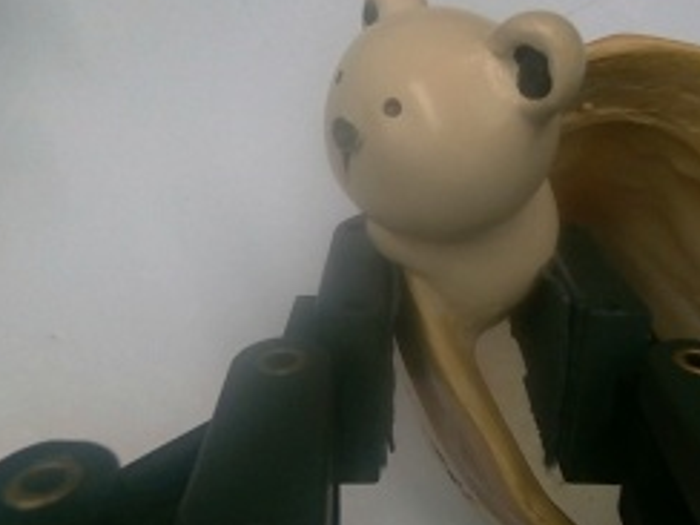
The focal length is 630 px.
the surface at <253, 81> depth (from camera) (inches): 7.7
the surface at <285, 437> depth estimate (inches): 2.4
the surface at <55, 44> camera range (inches): 8.5
